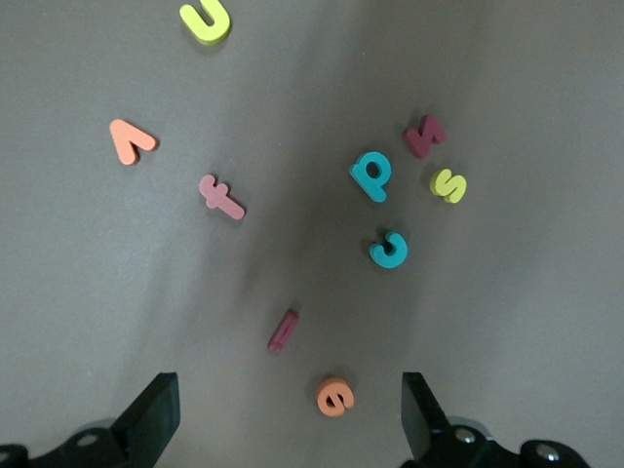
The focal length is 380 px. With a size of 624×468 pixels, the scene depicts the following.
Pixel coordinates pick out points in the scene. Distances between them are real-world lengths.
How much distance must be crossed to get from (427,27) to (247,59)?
0.413 feet

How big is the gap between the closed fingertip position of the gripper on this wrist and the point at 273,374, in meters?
0.103

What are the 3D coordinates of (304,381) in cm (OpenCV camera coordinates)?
(-0.7, 10.1, 26.6)

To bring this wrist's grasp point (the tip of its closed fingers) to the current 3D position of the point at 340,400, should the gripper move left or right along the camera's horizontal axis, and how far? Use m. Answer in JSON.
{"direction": "right", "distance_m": 0.029}

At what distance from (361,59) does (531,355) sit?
0.875 feet

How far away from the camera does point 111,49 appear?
0.709ft

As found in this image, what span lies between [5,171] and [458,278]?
300 mm

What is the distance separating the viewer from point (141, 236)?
0.232 m

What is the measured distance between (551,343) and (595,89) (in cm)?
20.6

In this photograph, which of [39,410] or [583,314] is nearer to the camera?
[39,410]

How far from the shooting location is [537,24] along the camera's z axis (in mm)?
275

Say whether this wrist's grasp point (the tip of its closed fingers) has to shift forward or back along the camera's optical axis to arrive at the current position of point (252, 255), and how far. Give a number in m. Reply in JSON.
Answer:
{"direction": "forward", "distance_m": 0.084}

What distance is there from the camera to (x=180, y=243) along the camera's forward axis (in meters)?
0.237

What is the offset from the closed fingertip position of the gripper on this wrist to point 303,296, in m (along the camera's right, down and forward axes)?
(0.003, -0.022, 0.095)

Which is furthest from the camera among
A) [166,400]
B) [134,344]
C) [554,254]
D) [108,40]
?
[554,254]

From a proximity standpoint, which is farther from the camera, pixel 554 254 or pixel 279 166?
pixel 554 254

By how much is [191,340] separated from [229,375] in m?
0.036

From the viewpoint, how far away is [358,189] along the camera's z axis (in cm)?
25.9

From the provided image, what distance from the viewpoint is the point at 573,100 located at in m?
0.289

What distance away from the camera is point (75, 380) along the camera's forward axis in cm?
23.3

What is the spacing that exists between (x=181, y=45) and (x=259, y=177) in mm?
90

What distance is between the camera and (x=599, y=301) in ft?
1.040

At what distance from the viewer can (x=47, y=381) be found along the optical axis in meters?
0.229

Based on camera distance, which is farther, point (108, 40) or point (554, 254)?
point (554, 254)

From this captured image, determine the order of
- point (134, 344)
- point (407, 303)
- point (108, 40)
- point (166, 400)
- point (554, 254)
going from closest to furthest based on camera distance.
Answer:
1. point (166, 400)
2. point (108, 40)
3. point (134, 344)
4. point (407, 303)
5. point (554, 254)

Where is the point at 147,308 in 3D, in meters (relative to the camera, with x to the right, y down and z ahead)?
(-0.106, 0.044, 0.237)

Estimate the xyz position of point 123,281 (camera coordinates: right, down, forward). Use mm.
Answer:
(-118, 27, 232)
